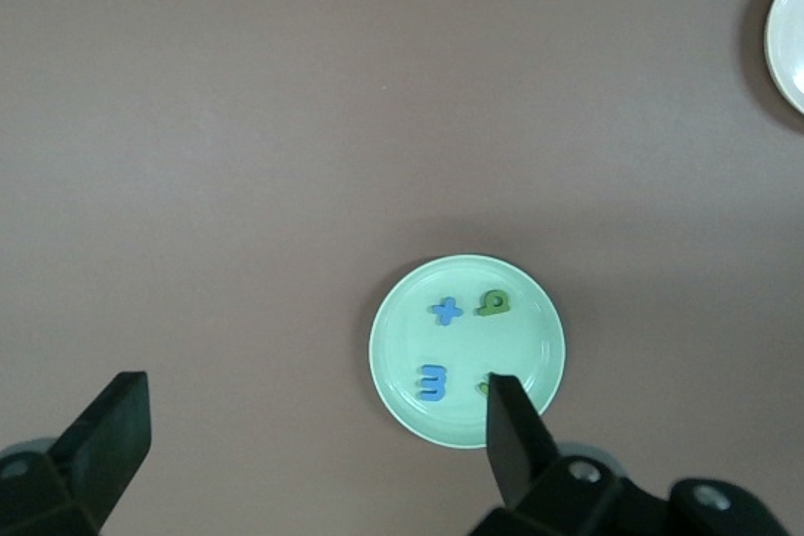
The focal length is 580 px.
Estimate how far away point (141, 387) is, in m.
0.15
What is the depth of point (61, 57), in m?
0.62
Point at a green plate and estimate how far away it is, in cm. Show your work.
Position in the image: (527, 347)
Edge pixels: (379, 397), (550, 300)
Size in the image = sqrt((550 - 379)^2 + (397 - 300)^2) = 197 px
Actual size: about 20.3 cm
Depth = focal length * actual size / size in the image = 580 * 20.3 / 197 = 59.8 cm
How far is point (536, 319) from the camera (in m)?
0.60
